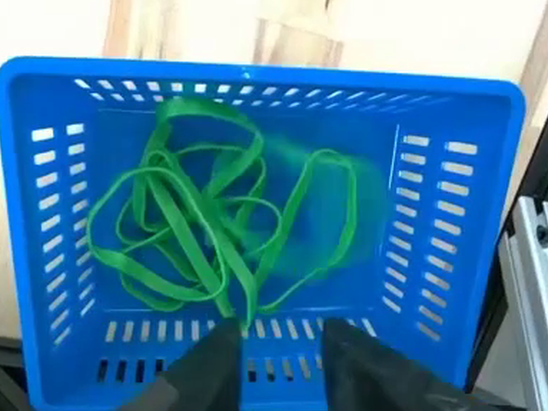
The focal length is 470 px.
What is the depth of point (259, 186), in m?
0.189
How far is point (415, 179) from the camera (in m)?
0.183
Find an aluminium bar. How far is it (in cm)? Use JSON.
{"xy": [542, 308], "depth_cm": 18.8}
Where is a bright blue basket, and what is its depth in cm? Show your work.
Location: (50, 208)
Edges: (10, 237), (495, 237)
Apparent size = 495 - 10 = 485 px
Real size: about 15.1 cm
Distance from the camera = focal length * real size / apparent size = 470 * 15.1 / 485 = 14.6 cm
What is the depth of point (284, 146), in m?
0.188
